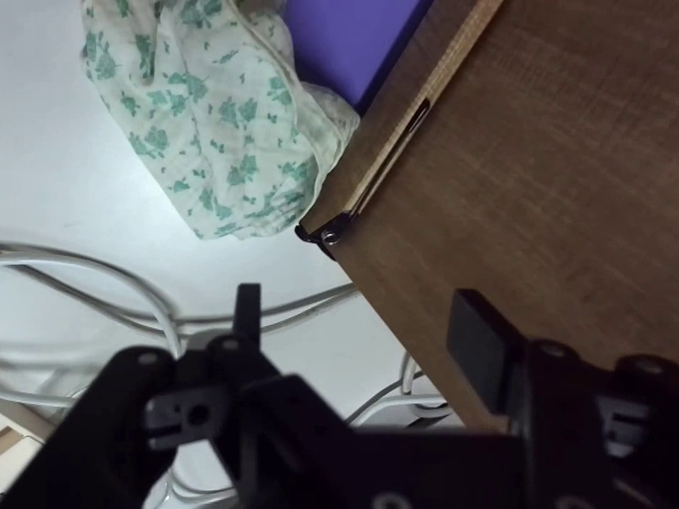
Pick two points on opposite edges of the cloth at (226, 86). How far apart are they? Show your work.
Actual size ~ 11.7 cm
Opposite edges: (133, 148), (292, 43)
Apparent size = sqrt((292 - 133)**2 + (148 - 43)**2) = 191 px
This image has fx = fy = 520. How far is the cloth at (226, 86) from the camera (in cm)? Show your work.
Depth = focal length * actual size / apparent size = 520 * 11.7 / 191 = 31.9 cm
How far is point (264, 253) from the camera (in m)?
0.413
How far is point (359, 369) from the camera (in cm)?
49.9
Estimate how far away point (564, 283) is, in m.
0.248
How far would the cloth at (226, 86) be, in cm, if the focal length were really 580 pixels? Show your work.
Depth = focal length * actual size / apparent size = 580 * 11.7 / 191 = 35.5 cm
